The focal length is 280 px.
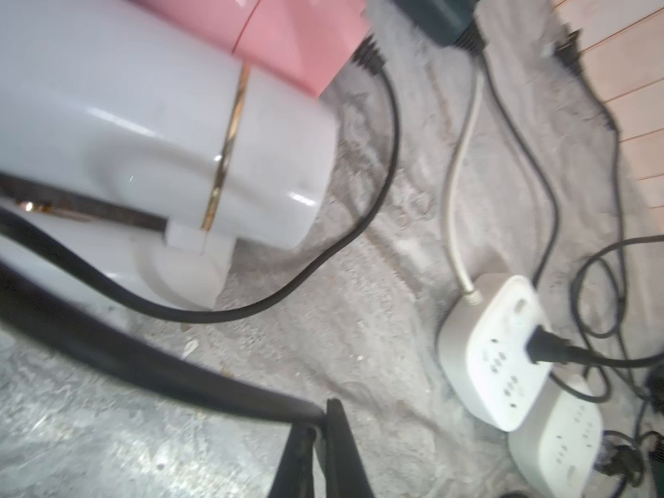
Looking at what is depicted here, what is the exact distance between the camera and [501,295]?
216mm

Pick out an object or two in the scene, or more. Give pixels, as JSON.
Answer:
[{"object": "black cord", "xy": [101, 341]}]

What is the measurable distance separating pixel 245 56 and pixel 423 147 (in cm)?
14.9

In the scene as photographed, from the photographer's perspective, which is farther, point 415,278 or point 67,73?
point 415,278

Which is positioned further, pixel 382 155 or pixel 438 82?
pixel 438 82

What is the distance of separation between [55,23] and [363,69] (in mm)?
165

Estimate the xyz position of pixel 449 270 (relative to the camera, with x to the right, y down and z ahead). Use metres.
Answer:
(0.095, 0.017, 0.232)

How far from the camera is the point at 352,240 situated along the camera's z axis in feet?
0.619

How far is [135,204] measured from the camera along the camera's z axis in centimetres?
10.0

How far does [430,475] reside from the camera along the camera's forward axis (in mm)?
217

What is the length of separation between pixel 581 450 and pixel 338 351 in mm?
267

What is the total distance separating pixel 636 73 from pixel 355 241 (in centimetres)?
42.7

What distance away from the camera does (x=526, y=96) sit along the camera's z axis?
0.288 m

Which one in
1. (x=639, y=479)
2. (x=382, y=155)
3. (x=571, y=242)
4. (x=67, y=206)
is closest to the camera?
(x=67, y=206)

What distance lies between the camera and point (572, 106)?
33.0 cm

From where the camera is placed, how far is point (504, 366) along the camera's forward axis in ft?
0.706

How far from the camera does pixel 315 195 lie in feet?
0.359

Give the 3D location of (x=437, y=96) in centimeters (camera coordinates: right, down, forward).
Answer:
(8.3, -11.3, 22.9)
